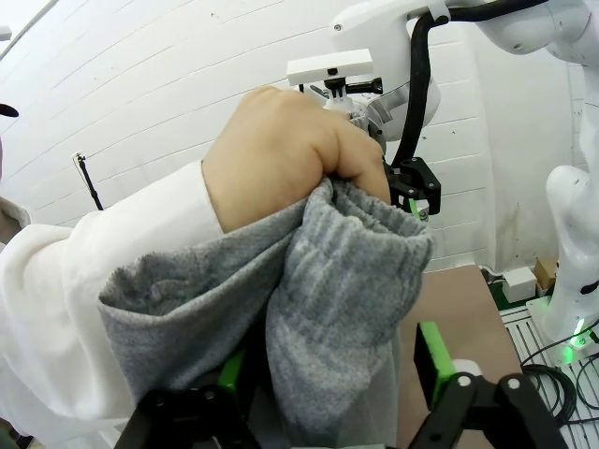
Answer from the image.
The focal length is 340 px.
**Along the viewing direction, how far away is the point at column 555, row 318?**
approximately 603 mm

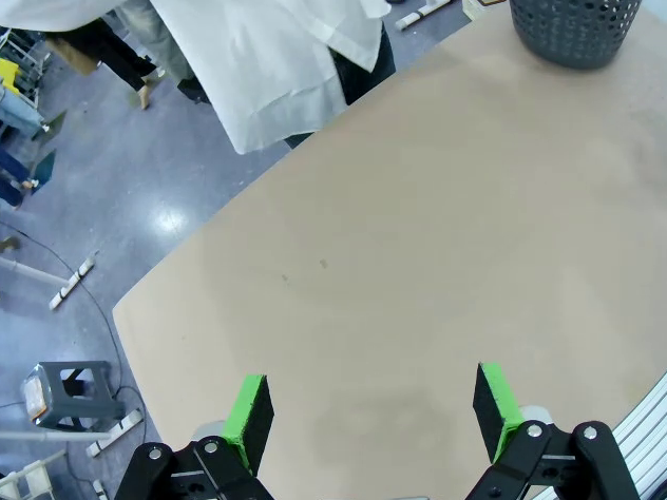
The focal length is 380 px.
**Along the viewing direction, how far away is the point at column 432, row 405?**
approximately 407 mm

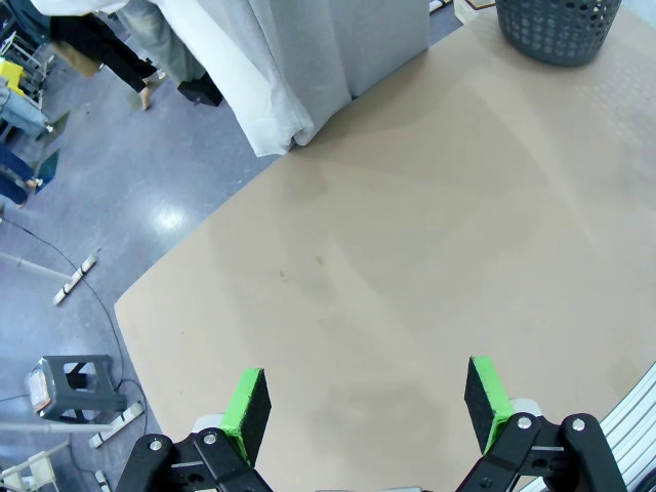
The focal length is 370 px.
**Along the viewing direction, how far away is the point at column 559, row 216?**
approximately 412 mm

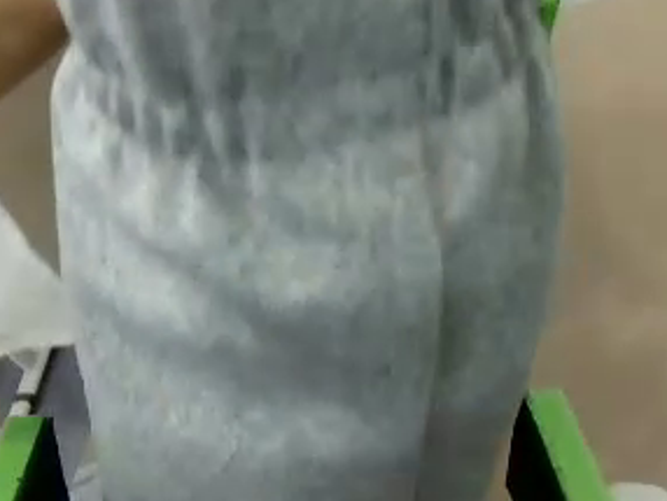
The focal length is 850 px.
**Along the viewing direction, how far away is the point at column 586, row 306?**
approximately 570 mm

